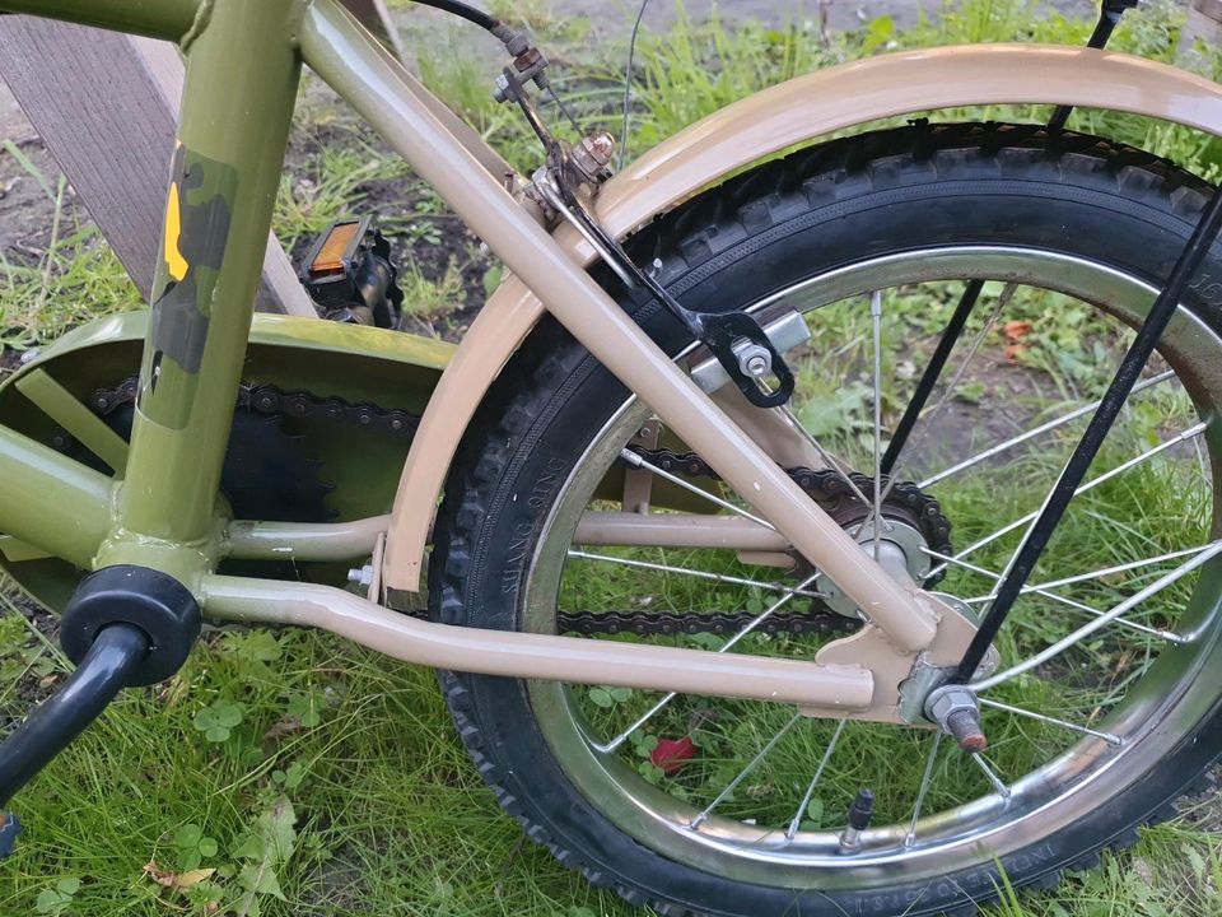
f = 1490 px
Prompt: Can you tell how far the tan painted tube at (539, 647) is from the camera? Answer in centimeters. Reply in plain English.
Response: Around 66.1 cm.

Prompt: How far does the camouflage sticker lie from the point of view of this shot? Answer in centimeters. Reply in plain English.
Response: 61.8 cm, roughly.

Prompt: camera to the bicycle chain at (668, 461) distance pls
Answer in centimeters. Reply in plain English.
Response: 78.2 cm.

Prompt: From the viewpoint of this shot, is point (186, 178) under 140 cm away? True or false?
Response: true

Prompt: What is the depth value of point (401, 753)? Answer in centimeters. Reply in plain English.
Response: It's about 87.6 cm away.

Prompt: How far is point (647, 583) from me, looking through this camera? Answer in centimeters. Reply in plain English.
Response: That's 96.0 cm.

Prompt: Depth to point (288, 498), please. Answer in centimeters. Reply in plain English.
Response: 77.3 cm from the camera.

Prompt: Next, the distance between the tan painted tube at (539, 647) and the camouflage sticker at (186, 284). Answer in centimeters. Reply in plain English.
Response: I get 21.6 cm.

